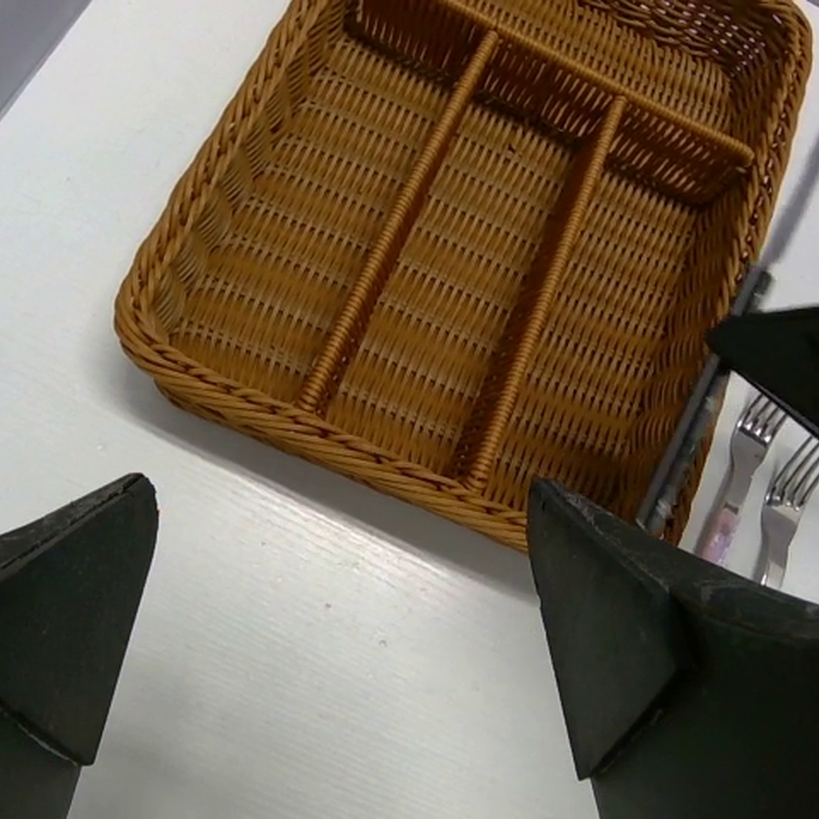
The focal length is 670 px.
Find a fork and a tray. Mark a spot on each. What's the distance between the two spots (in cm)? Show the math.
Fork: at (794, 485), depth: about 40.7 cm
Tray: at (441, 263), depth: about 39.7 cm
Offset in the image plane: about 25.5 cm
Depth offset = 40.7 - 39.7 = 1.0 cm
Total distance = sqrt(offset in the image plane^2 + depth offset^2) = sqrt(25.5^2 + 1.0^2) = 25.5 cm
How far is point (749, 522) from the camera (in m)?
0.397
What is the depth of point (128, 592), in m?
0.133
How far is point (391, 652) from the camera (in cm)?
34.8
